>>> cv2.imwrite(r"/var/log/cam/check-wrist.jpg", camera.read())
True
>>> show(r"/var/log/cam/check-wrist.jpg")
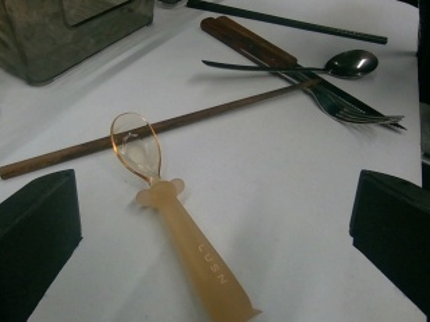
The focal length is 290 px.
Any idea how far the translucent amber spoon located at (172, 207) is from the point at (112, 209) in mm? Roughly 33 millimetres.
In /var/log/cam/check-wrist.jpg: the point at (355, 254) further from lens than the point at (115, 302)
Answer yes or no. yes
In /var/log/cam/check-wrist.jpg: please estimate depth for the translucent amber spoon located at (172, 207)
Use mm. Roughly 149 millimetres.
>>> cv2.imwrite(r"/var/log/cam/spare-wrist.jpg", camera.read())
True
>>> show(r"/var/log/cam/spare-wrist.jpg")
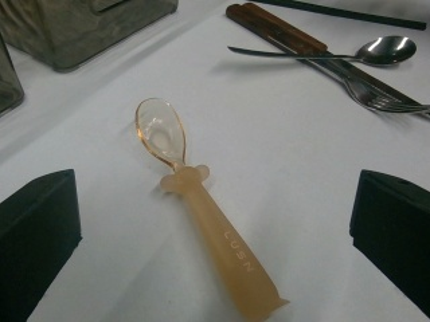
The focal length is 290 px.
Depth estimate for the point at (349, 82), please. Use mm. I'd estimate 241 millimetres.
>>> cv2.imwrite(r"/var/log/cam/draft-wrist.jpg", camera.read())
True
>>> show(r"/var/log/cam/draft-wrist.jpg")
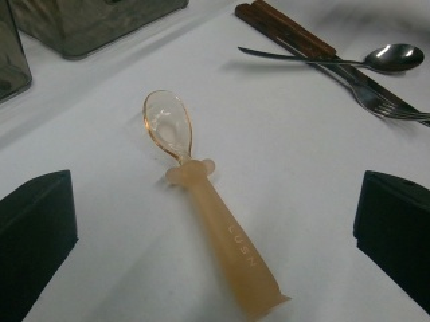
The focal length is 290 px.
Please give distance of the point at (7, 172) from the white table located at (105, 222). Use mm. I'd say 59 millimetres.
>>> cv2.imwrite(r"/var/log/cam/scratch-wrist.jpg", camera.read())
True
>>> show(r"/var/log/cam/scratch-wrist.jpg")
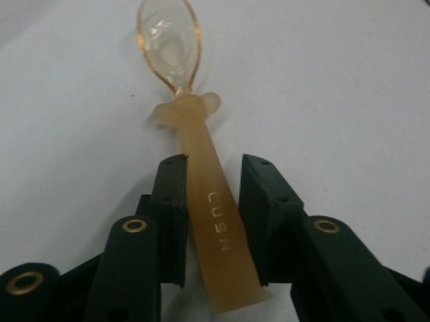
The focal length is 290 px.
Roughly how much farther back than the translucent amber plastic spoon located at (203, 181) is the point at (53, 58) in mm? Looks like 40 millimetres.
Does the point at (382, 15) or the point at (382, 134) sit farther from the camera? Probably the point at (382, 15).
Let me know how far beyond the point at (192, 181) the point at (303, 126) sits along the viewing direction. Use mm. by 41 millimetres
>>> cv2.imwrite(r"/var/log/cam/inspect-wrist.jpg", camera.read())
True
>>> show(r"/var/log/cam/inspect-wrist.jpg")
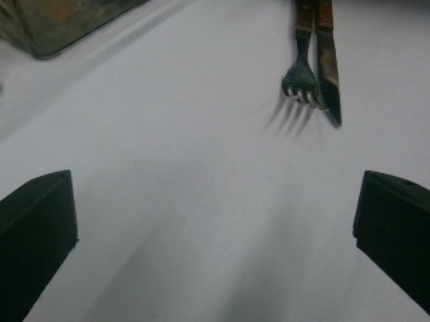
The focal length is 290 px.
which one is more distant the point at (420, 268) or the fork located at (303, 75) The fork located at (303, 75) is deeper.
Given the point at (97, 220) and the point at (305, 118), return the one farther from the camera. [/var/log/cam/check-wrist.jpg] The point at (305, 118) sits farther back.
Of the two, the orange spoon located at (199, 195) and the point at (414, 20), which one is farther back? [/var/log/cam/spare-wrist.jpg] The point at (414, 20) is more distant.
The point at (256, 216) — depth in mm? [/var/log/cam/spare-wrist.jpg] Close to 156 millimetres.
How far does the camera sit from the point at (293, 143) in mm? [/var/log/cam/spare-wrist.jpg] 195 millimetres, roughly.
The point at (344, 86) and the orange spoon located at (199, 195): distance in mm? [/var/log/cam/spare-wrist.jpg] Close to 170 millimetres.
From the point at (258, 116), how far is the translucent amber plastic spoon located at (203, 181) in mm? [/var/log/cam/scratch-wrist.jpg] Best guess: 54 millimetres.
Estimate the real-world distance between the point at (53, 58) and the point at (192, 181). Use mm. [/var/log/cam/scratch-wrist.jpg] About 96 millimetres, straight-line.
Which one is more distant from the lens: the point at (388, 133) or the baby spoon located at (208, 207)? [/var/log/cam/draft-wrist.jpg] I'd go with the point at (388, 133).
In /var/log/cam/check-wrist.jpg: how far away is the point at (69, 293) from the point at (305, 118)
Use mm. It's about 198 millimetres.
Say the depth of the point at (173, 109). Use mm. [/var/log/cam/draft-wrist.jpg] Around 193 millimetres.
